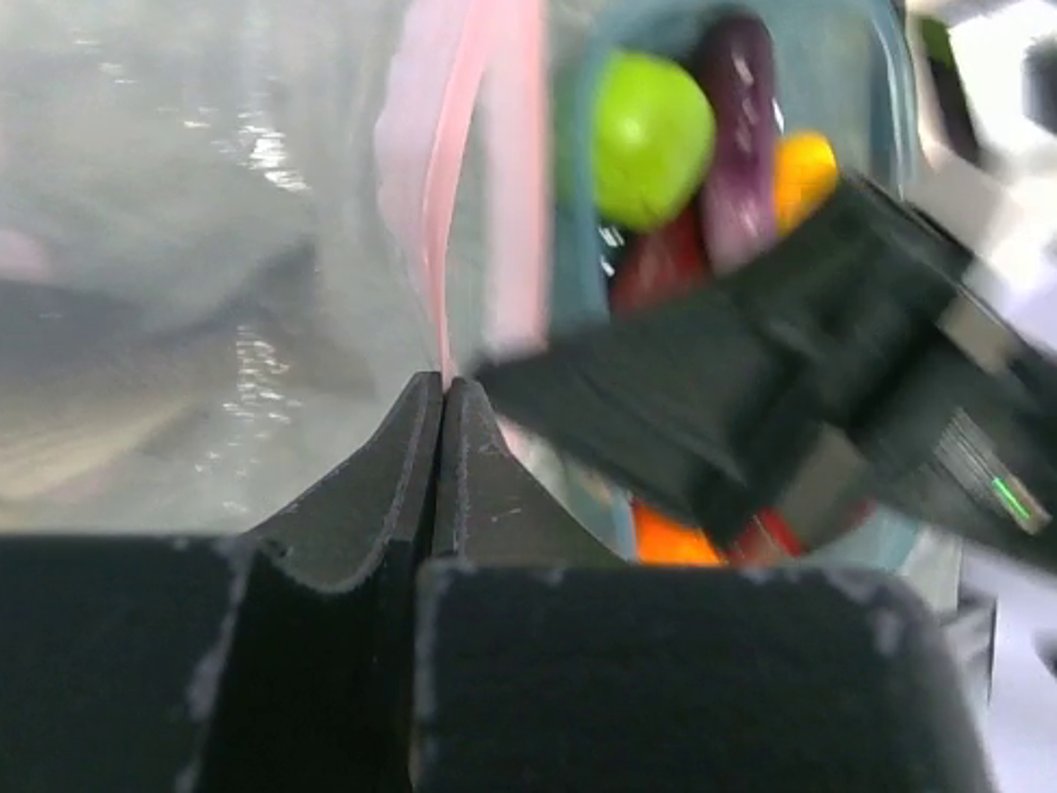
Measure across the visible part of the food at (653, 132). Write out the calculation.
Actual size ~ 7.4 cm
Edges: (644, 228), (661, 59)
Size in pixels = sqrt((661 - 644)**2 + (228 - 59)**2) = 170 px
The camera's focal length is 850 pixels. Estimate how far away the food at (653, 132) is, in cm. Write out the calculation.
Depth = focal length * actual size / size in pixels = 850 * 7.4 / 170 = 37.0 cm
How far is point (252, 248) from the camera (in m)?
0.348
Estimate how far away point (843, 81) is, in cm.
55.8
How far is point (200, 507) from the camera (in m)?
0.346
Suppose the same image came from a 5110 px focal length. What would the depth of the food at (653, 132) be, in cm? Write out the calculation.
Depth = focal length * actual size / size in pixels = 5110 * 7.4 / 170 = 222.4 cm
